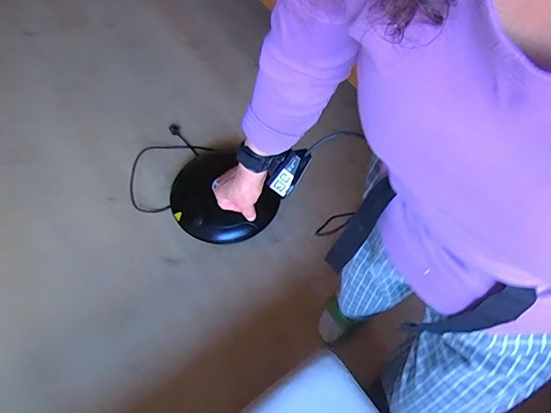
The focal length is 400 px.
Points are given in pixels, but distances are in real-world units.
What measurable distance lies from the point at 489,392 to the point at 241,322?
768 millimetres

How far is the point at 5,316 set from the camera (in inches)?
48.43

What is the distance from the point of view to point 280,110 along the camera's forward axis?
0.46m

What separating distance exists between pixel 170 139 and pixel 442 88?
4.396ft

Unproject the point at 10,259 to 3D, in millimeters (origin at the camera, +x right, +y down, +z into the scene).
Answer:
(-805, 158, 1301)

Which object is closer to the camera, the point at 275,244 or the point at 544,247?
the point at 544,247

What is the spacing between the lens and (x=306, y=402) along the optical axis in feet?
2.31

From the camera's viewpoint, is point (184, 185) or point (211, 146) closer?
point (184, 185)

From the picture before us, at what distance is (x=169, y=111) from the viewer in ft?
4.92

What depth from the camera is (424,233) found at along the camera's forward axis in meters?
0.38

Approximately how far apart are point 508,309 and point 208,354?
94.6 cm

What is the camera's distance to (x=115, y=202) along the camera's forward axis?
1.35 metres

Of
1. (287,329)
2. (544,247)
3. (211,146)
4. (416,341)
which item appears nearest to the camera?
(544,247)

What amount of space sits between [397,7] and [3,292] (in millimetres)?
1408

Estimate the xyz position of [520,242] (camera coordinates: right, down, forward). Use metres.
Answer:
(0.149, 0.021, 0.235)

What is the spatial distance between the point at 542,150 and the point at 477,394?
445 mm

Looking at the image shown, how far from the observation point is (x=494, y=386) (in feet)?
1.63

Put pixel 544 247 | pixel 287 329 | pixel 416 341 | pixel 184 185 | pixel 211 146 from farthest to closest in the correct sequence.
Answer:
pixel 211 146
pixel 184 185
pixel 287 329
pixel 416 341
pixel 544 247

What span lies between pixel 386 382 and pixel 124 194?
1020 mm

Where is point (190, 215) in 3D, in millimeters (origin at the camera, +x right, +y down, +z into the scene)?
(-248, 24, 1214)

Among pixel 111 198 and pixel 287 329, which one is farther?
pixel 111 198

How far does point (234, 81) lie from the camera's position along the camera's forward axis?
5.114ft

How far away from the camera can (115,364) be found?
116.1 cm
